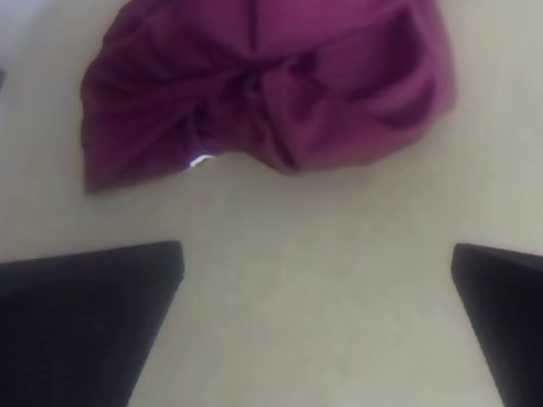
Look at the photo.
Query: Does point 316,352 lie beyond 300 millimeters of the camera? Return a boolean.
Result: false
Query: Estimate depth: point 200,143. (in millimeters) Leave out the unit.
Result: 265
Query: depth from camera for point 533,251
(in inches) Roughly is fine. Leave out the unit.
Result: 6
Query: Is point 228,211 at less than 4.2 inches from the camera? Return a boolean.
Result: false
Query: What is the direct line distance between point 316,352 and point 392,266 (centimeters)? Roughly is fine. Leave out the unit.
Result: 5
